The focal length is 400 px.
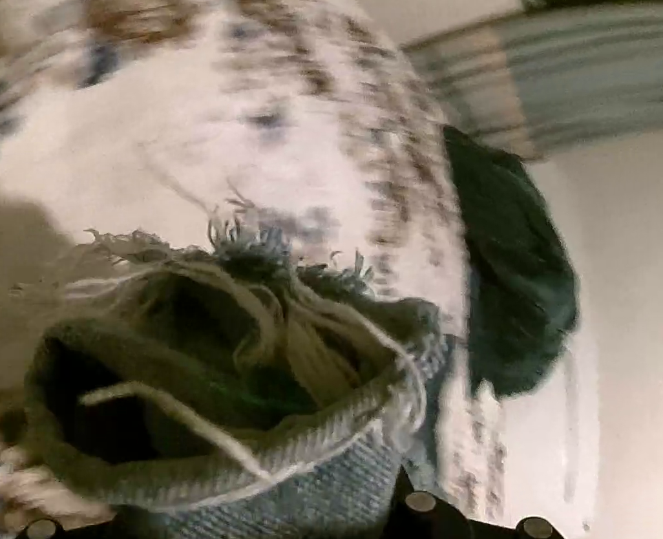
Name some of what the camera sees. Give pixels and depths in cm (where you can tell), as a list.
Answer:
- jeans (270, 505)
- floral bedspread (128, 143): 31.8 cm

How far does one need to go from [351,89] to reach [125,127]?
0.54 m

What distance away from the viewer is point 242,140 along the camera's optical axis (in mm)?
442

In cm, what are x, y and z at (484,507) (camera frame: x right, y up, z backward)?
(60.5, -86.0, -121.2)

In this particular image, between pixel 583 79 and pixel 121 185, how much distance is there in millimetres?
1795

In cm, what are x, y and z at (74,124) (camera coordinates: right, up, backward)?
(-21.5, 13.5, -27.4)

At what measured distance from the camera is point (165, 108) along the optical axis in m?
0.36

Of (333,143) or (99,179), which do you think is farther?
(333,143)

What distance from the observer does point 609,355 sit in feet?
4.83

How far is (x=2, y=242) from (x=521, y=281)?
46.38 inches

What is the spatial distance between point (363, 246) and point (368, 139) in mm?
247

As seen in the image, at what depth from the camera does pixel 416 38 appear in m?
1.35

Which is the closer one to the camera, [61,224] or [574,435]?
[61,224]

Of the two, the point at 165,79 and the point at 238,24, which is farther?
the point at 238,24

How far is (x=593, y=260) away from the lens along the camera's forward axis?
1.62 metres

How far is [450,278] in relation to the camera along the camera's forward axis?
3.363ft

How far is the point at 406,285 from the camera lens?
763 mm

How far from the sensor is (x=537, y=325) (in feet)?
3.57
